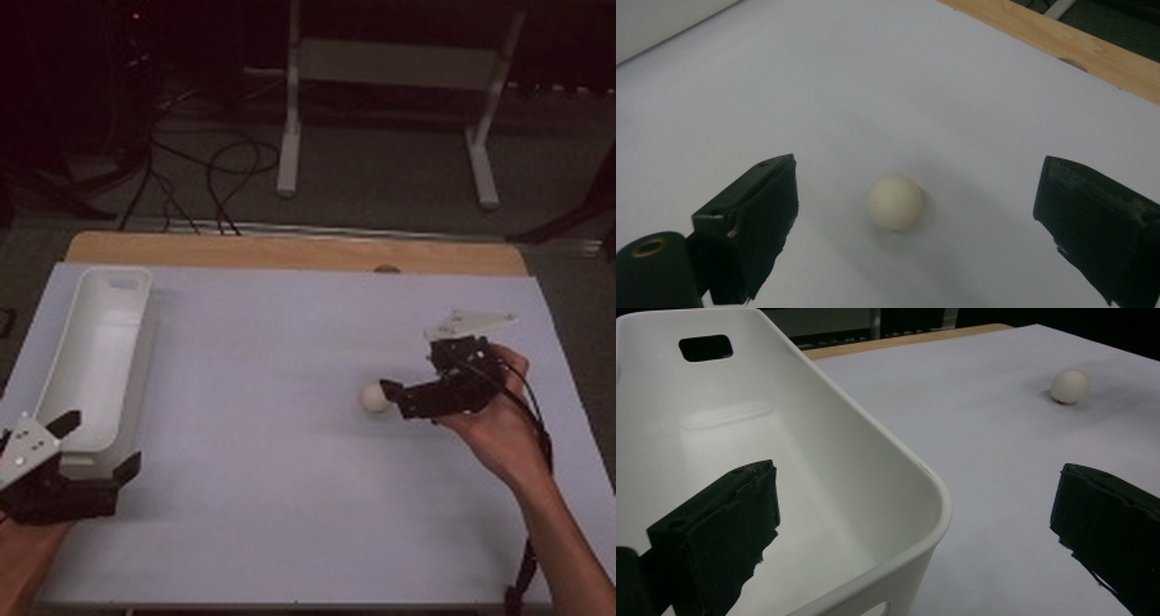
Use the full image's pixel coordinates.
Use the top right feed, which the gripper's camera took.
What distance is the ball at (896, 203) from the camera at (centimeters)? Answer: About 18.8 cm from the camera.
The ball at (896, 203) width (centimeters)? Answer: Approximately 4.0 cm.
